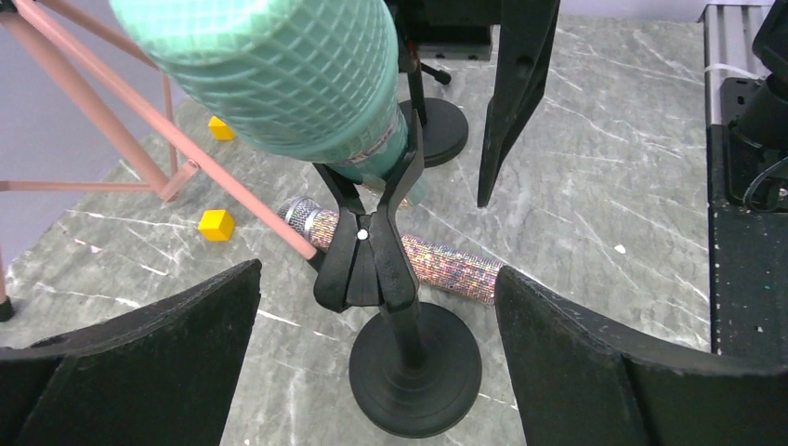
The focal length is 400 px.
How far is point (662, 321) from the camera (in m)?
0.333
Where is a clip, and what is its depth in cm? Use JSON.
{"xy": [367, 252], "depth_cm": 15.3}
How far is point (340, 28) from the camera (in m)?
0.071
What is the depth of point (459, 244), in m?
0.403
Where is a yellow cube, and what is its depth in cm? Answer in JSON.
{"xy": [216, 226], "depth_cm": 42.7}
